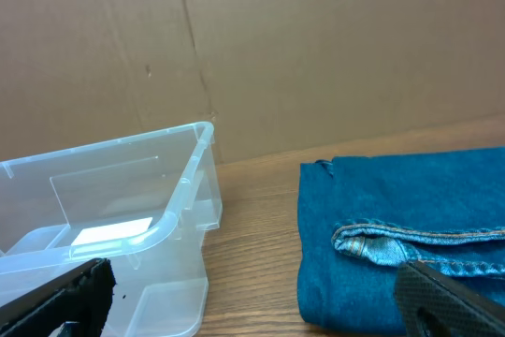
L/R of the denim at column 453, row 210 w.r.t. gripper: right
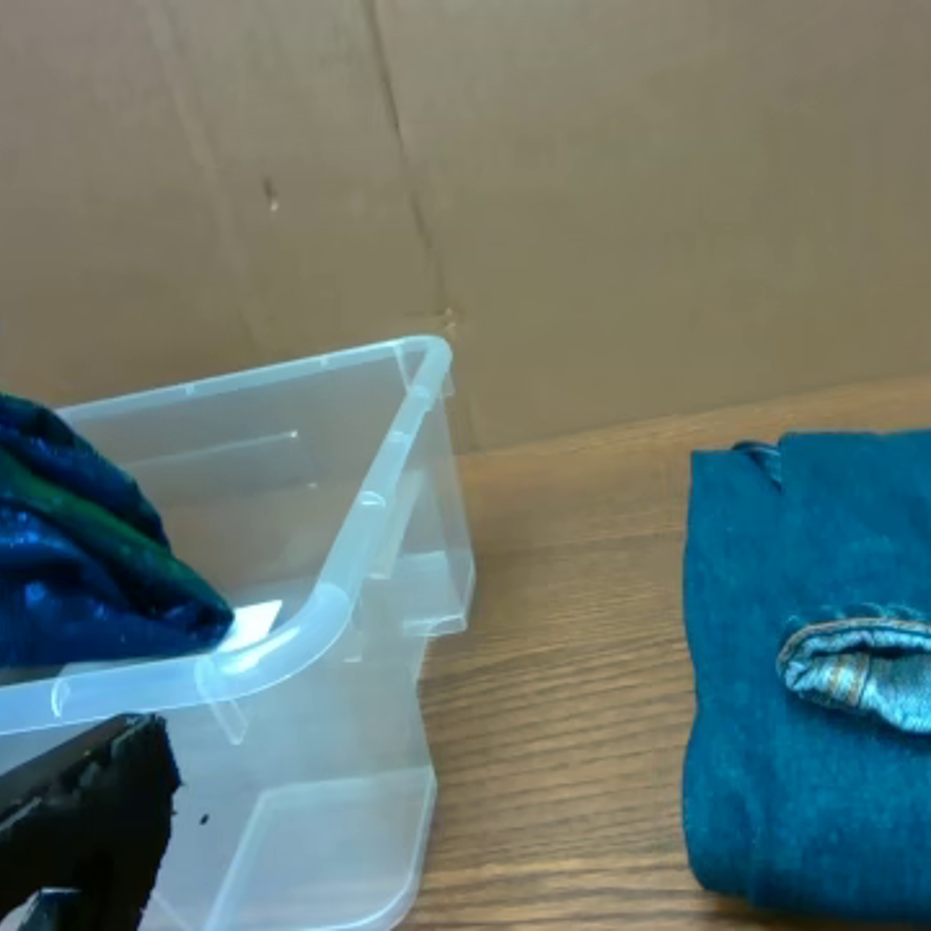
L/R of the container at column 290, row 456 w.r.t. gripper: left
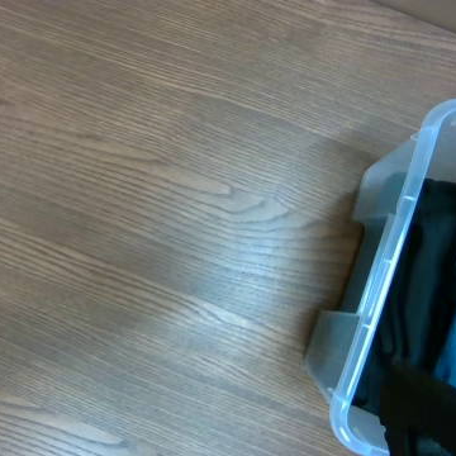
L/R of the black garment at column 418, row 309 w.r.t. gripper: right
